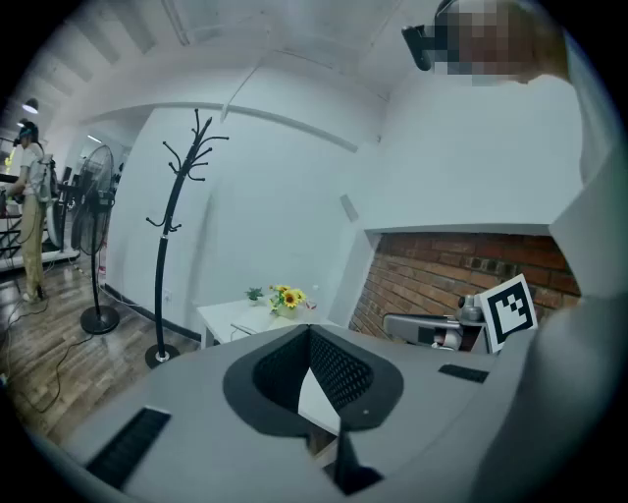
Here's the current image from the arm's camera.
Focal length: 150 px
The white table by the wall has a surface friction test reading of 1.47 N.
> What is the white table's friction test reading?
The white table's friction test reading is 1.47 N.
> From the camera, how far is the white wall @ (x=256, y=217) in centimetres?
around 110.2 centimeters
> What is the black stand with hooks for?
Hanging coats and hats
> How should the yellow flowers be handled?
Gently, by the base
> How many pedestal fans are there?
One
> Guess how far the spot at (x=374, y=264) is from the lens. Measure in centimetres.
around 110.7 centimeters
